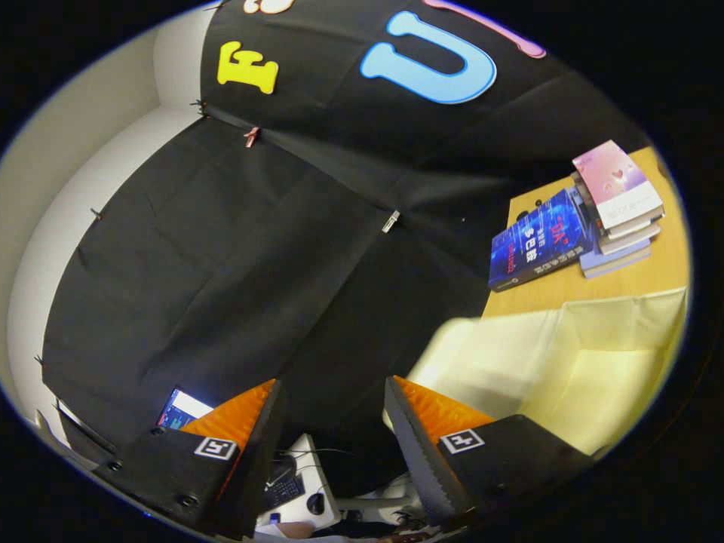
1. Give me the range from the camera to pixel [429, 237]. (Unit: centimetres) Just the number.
91.9
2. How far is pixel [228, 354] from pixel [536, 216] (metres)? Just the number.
0.924
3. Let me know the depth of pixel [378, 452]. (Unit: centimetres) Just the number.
69.7
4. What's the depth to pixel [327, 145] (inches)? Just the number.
32.6
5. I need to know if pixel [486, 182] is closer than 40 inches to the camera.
Yes
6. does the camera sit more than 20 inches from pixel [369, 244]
Yes
